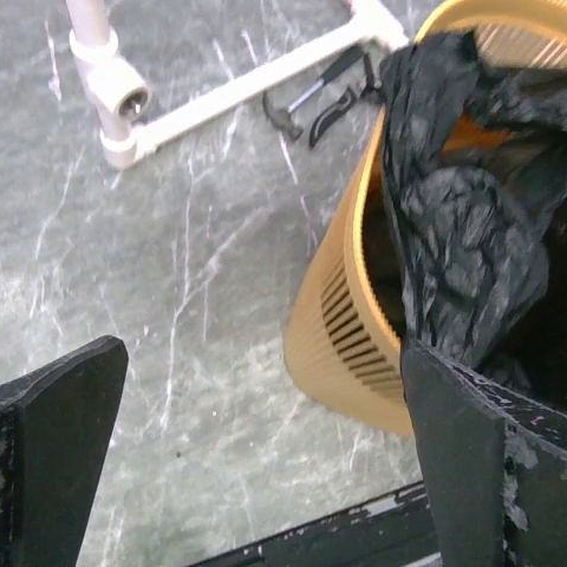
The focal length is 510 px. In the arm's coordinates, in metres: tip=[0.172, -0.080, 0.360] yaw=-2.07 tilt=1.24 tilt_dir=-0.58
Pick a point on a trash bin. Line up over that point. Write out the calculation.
Trash bin: at (554, 34)
Where the gripper would land: (198, 429)
Gap right in the picture: about 0.174 m
Gap up in the picture: about 0.201 m
Picture right, in the arm's axes = (cos(yaw), sin(yaw)) = (cos(-2.07), sin(-2.07)) = (-0.479, -0.878)
Picture up, in the arm's axes = (-sin(yaw), cos(yaw)) = (0.878, -0.479)
Move = gap right * picture right + gap up * picture up = 0.174 * (-0.479, -0.878) + 0.201 * (0.878, -0.479) = (0.093, -0.249) m
New position = tip + move = (0.172, -0.080) + (0.093, -0.249) = (0.265, -0.329) m
Distance to move = sqrt(0.093^2 + (-0.249)^2) = 0.266 m
Lined up to begin with (within 0.02 m)? 0.266 >= 0.02, so no
